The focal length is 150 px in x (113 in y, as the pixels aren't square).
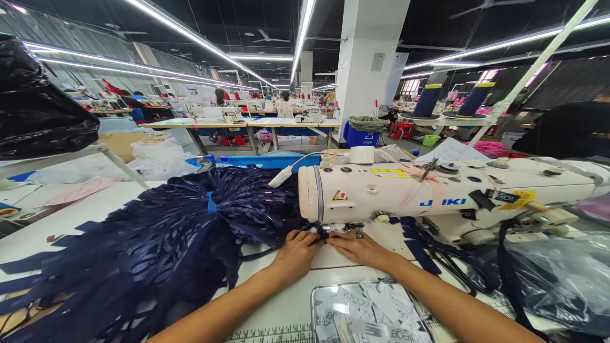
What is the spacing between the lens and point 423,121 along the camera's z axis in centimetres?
48.4

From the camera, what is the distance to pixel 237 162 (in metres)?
0.85

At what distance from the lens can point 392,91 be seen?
2.49 metres

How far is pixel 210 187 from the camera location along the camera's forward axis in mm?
440

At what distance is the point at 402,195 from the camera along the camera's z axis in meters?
0.21

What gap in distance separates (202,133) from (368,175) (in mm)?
2422

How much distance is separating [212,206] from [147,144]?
20.98 inches

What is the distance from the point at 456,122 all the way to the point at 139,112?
244.83 inches

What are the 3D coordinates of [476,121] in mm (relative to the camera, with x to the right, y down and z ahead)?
(533, -215, 489)

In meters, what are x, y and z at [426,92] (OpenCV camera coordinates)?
(0.322, -0.295, 0.425)

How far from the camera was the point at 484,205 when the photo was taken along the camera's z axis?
0.22m

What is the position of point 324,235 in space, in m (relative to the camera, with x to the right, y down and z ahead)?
(0.029, 0.200, 0.358)

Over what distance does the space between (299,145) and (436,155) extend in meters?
1.98

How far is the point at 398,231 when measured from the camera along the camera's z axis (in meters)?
0.38

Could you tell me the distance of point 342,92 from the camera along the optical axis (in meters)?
2.37

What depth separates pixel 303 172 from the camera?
0.733 ft

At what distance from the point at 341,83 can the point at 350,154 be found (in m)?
2.71
